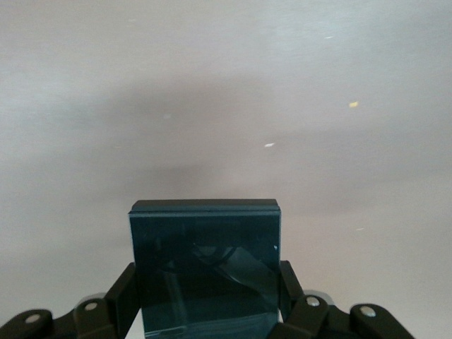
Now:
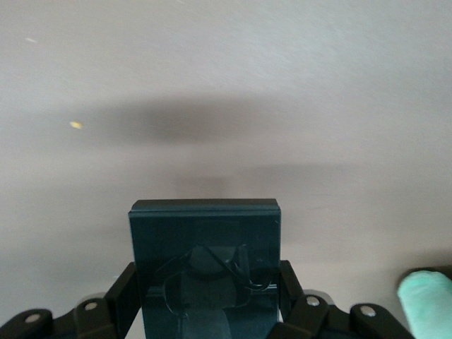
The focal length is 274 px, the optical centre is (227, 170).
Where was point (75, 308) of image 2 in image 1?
on the gripper
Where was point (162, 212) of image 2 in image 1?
moved
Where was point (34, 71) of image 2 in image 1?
[332, 62]
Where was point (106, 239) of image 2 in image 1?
[363, 197]
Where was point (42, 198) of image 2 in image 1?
[317, 168]
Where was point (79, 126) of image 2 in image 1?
[361, 104]
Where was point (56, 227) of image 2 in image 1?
[324, 191]
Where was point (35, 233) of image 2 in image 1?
[305, 198]
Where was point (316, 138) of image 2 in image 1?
out of view
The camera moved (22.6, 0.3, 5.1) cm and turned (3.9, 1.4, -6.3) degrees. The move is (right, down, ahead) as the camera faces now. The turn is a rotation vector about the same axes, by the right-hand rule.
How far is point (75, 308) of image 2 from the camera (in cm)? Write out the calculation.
In image 1: it moves with the camera, so can't triangulate
Depth by eye ≈ 10.7 cm
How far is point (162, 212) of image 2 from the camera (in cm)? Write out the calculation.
In image 1: it moved, so can't triangulate
Depth by eye ≈ 12.5 cm
